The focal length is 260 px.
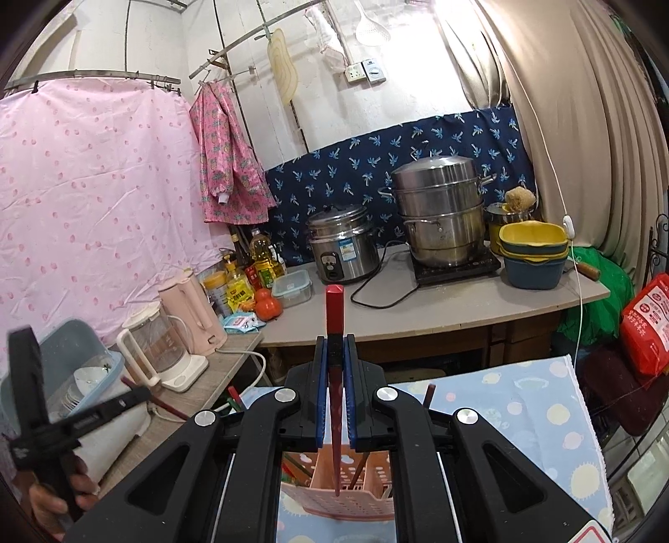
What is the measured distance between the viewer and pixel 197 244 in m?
1.04

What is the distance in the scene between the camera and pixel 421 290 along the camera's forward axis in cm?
76.7

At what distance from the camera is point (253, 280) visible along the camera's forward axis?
104.1 centimetres

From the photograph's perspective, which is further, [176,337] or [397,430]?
[176,337]

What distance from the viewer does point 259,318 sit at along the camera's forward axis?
0.86 meters

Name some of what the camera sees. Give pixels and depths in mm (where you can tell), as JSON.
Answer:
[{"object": "pink perforated holder", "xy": [340, 491]}, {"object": "red chopstick", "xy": [334, 317], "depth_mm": 107}, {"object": "tabletop", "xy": [527, 413], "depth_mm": 312}]

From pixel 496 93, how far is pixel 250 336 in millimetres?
1329

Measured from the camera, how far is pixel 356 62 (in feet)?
2.84

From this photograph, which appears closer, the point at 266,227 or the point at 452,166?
the point at 452,166

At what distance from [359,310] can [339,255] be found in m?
0.23

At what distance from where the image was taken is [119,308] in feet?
2.05

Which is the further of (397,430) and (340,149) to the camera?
(340,149)

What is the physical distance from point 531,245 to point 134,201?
1262 millimetres

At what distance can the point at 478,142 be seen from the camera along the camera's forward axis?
0.82 m

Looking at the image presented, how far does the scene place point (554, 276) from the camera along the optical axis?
1.681 ft

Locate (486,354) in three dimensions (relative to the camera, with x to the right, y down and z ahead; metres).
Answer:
(0.509, 0.250, 0.750)

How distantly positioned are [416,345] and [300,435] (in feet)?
2.43

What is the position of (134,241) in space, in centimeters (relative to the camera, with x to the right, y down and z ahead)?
(-71.5, -13.9, 70.7)
